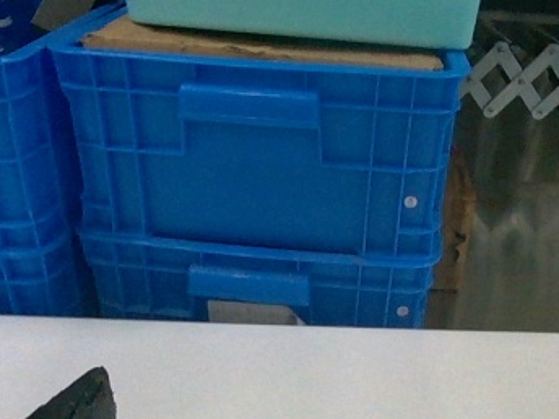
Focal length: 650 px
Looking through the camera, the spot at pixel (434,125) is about 49.4 centimeters away.
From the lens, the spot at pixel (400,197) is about 52.0 centimeters away.
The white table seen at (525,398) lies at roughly 46.2 centimeters from the camera.
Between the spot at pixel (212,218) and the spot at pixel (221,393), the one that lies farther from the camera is the spot at pixel (212,218).
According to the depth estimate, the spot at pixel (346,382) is 47.8 centimeters from the camera.
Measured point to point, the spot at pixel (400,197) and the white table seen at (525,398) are 18.1 centimeters apart.
